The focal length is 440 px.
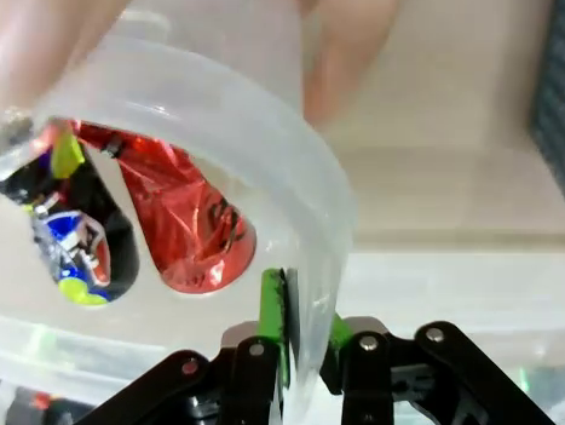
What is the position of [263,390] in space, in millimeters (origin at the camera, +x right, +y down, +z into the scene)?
(-4, 40, 94)

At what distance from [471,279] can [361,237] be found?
0.116 meters

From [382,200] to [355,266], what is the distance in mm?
74

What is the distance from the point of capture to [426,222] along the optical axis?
34.7 centimetres

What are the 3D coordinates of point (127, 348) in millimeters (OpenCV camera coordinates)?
(-158, 140, 418)

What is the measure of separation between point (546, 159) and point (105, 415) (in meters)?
0.288

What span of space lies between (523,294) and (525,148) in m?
0.163

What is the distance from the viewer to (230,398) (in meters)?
0.091

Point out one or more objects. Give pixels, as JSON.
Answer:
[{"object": "red can", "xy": [179, 212]}]

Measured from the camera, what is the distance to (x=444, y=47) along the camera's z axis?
0.263 m

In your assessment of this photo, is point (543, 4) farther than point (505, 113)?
No

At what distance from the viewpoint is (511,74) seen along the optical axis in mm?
267

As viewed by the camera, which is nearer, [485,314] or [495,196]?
[495,196]

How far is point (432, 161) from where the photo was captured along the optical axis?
31.5cm

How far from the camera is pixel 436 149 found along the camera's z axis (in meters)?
0.309

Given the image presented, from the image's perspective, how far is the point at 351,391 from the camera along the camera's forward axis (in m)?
0.093

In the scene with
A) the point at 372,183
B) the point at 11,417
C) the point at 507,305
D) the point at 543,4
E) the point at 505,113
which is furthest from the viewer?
the point at 11,417

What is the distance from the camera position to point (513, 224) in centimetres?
34.1
